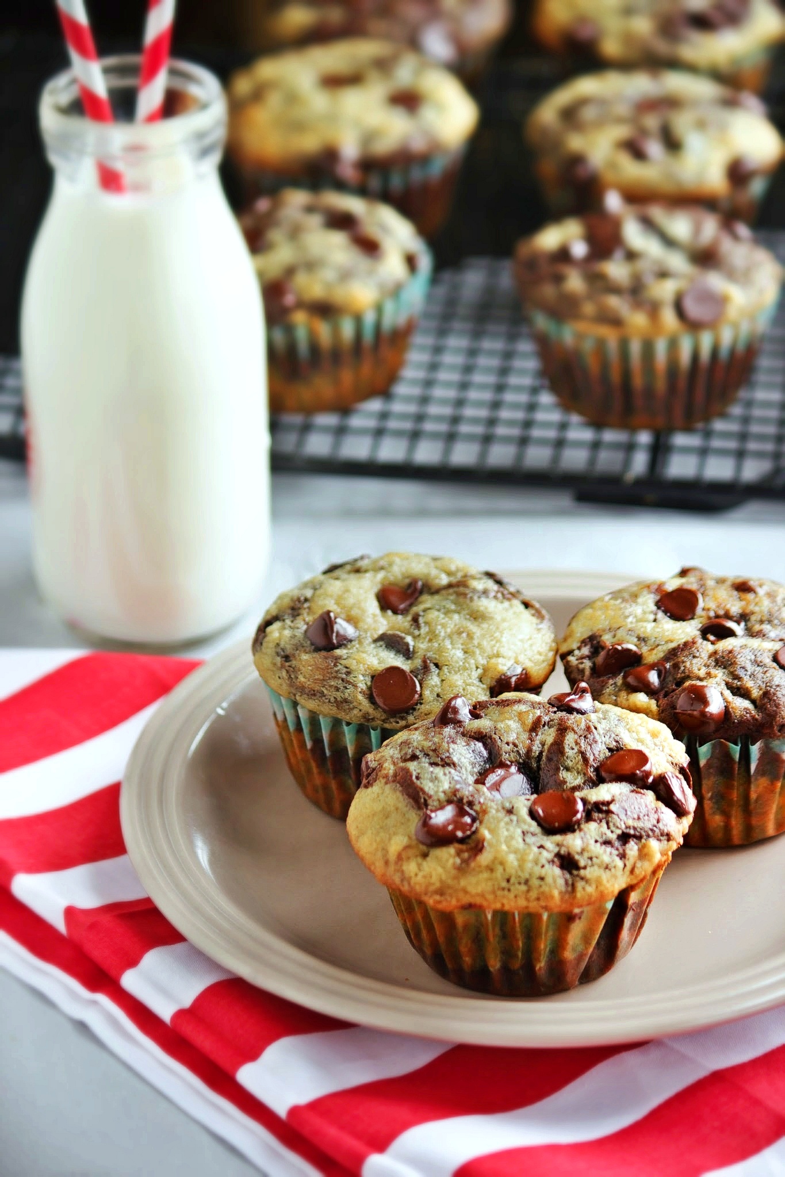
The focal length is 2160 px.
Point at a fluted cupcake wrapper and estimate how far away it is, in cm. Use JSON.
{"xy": [526, 942], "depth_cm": 45.2}
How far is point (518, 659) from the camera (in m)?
0.50
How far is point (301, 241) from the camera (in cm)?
70.9
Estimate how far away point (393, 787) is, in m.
0.46
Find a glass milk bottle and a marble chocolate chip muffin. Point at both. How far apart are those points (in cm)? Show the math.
Glass milk bottle: pixel (144, 372), depth ~ 55.3 cm
Marble chocolate chip muffin: pixel (524, 835), depth ~ 44.6 cm
Offset in the image plane ~ 14.0 cm
Depth offset = 55.3 - 44.6 = 10.7 cm
Total distance = sqrt(offset in the image plane**2 + depth offset**2) = sqrt(14.0**2 + 10.7**2) = 17.6 cm
